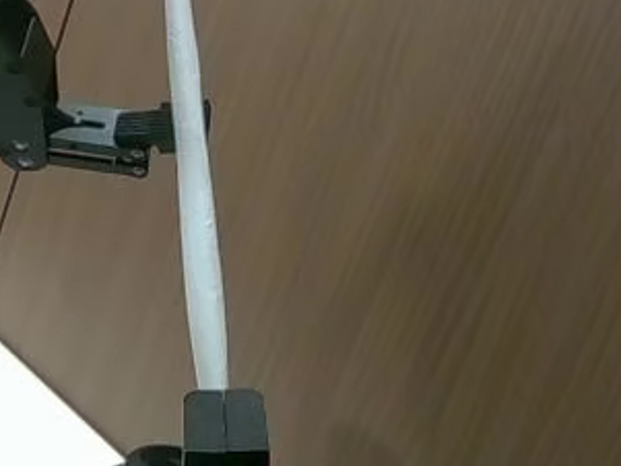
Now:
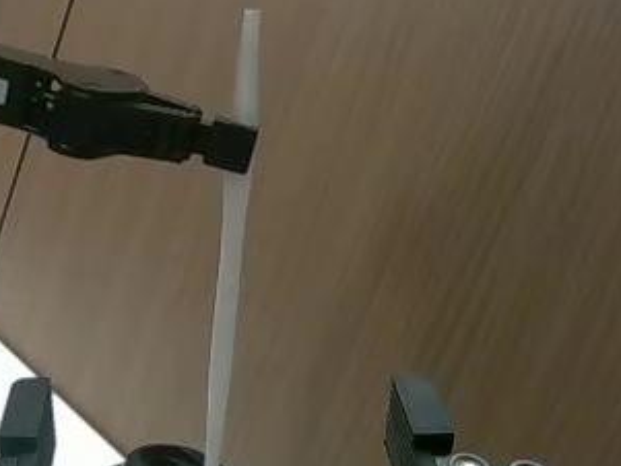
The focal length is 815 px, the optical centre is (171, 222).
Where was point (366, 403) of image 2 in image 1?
[366, 403]
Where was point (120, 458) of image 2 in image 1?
[120, 459]
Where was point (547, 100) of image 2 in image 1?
[548, 100]
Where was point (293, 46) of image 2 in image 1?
[293, 46]
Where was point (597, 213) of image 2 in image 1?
[597, 213]
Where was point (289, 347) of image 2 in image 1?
[290, 347]
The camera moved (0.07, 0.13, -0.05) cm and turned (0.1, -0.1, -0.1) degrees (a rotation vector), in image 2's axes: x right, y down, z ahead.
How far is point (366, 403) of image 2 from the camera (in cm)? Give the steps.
In image 1: (366, 403)
Lens distortion: small
Corrected for the turn = (366, 403) rotated by (-0.1, 0.1, 0.1) degrees = (367, 405)
Parallax in y = 405 - 403 = 2 px, too small to triangulate
Depth ≈ 47.7 cm
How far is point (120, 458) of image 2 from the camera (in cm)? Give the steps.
In image 1: (120, 459)
Lens distortion: small
Corrected for the turn = (120, 459) rotated by (-0.1, 0.1, 0.1) degrees = (121, 460)
Parallax in y = 460 - 458 = 2 px, too small to triangulate
Depth ≈ 61.1 cm
